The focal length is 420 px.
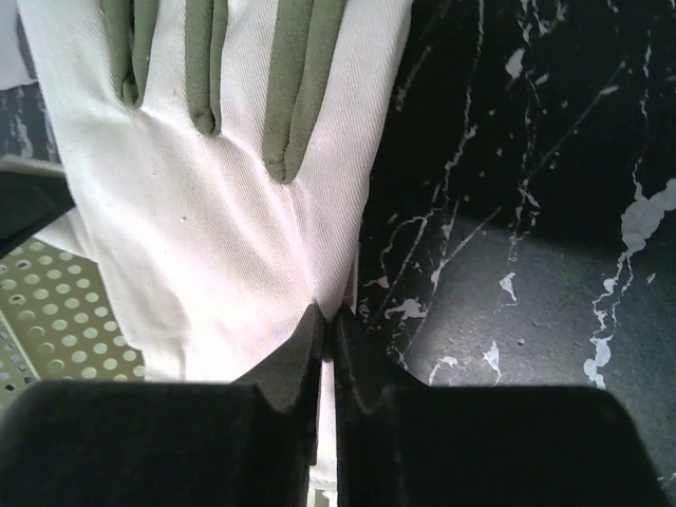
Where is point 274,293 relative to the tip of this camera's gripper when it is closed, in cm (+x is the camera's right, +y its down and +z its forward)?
(-2.1, -0.7, 0.3)

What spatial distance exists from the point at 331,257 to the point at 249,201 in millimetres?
37

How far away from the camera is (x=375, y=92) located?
115mm

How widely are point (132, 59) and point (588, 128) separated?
0.161m

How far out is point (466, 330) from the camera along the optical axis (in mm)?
183

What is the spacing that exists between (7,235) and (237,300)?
0.121 metres

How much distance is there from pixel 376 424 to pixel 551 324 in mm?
147

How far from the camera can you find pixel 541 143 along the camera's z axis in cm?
14.9

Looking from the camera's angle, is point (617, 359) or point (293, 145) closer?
point (293, 145)

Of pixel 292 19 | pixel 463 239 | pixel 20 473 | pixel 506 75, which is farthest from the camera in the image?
pixel 463 239

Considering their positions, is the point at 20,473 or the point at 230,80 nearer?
the point at 20,473

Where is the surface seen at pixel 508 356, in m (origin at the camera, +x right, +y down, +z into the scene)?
(0.072, 0.042, 0.175)

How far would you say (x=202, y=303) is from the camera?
17.4 cm

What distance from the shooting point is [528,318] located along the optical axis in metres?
0.166

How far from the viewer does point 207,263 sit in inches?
6.36

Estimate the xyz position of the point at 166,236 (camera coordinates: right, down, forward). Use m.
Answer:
(-0.070, -0.009, 0.167)

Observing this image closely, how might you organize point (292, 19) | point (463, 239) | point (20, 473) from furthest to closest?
point (463, 239), point (292, 19), point (20, 473)

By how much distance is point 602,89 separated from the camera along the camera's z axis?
135 mm

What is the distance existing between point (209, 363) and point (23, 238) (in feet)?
0.355

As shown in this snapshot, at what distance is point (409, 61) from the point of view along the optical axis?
16.8cm

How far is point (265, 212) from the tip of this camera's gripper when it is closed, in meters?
0.042

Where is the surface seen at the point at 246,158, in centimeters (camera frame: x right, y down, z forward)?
(-3.1, -3.3, 13.8)

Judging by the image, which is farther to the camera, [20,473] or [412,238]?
[412,238]

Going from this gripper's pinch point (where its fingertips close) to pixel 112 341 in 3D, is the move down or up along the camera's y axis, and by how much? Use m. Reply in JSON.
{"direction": "down", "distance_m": 0.046}

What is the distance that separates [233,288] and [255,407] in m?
0.130

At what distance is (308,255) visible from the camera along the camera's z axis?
5.22 inches

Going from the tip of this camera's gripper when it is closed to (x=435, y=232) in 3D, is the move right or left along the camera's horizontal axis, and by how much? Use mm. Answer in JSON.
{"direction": "right", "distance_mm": 44}
